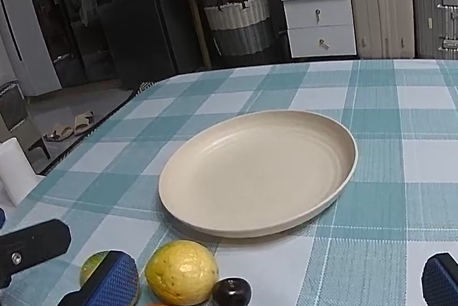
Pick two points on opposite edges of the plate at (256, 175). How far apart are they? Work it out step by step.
True size ≈ 19.2 cm
Edges: (161, 198), (356, 149)
Size in the image = √((356 - 161)² + (198 - 149)²) = 201 px
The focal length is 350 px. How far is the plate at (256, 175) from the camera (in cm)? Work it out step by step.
Distance = focal length · true size / size in the image = 350 · 19.2 / 201 = 33.4 cm
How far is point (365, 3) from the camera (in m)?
1.49
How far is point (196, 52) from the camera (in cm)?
210.2
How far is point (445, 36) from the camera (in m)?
1.43
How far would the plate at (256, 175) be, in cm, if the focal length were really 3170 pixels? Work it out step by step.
Distance = focal length · true size / size in the image = 3170 · 19.2 / 201 = 302.8 cm
